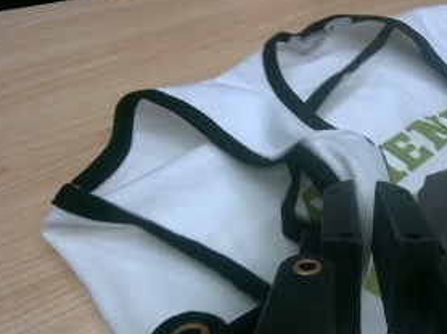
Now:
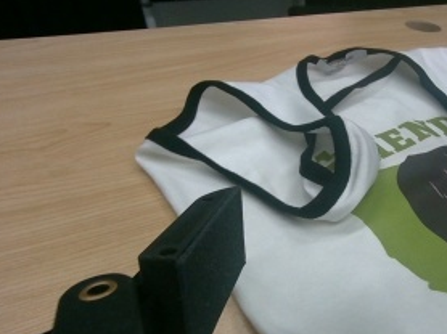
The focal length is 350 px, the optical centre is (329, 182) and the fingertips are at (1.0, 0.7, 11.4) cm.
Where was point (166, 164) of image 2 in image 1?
[90, 237]
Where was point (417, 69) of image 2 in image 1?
[417, 40]
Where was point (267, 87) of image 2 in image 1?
[224, 88]
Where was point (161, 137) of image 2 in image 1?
[74, 201]
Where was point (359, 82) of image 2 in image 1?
[348, 66]
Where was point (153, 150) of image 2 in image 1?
[66, 221]
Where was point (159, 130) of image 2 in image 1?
[71, 189]
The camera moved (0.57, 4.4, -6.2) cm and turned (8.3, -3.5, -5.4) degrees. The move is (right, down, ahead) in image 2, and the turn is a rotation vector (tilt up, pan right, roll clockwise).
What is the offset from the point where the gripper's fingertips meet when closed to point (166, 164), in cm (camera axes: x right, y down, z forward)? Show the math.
Same point in image 1: (90, 237)
Lens distortion: small
Without the rotation = (90, 237) rotated by (-8.3, 3.5, 5.4) degrees = (108, 265)
Shift in y = 265 - 164 = 101 px
Pixels from centre = 265 - 182 = 83 px
Depth = (focal length * move down - pixels from centre * move ahead) / shift = (350 * 4.4 - 83 * (-6.2)) / 101 = (1540 - (-514.6)) / 101 = 2054.6 / 101 = 20.3 cm
Right of the camera = (x - centre x) * depth / focal length = (166 - 329) * 20.3 / 350 = -9.5 cm
Down from the camera = (y - centre y) * depth / focal length = (164 - 182) * 20.3 / 350 = -1.0 cm
Offset = (right, down, depth) - fingertips = (-9.5, -1.0, 20.3) - (1.0, 0.7, 11.4) = (-10.5, -1.7, 8.9) cm
Between the fingers? no
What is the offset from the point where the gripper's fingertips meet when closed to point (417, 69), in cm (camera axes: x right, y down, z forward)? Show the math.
Same point in image 1: (417, 40)
Lens distortion: small
Without the rotation = (417, 40) rotated by (-8.3, 3.5, 5.4) degrees = (446, 104)
Shift in y = 104 - 69 = 35 px
Pixels from centre = 104 - 182 = -78 px
Depth = (focal length * move down - pixels from centre * move ahead) / shift = (350 * 4.4 - (-78) * (-6.2)) / 35 = (1540 - 483.6) / 35 = 1056.4 / 35 = 30.2 cm
Right of the camera = (x - centre x) * depth / focal length = (417 - 329) * 30.2 / 350 = 7.6 cm
Down from the camera = (y - centre y) * depth / focal length = (69 - 182) * 30.2 / 350 = -9.8 cm
Offset = (right, down, depth) - fingertips = (7.6, -9.8, 30.2) - (1.0, 0.7, 11.4) = (6.6, -10.5, 18.8) cm
Between the fingers? no
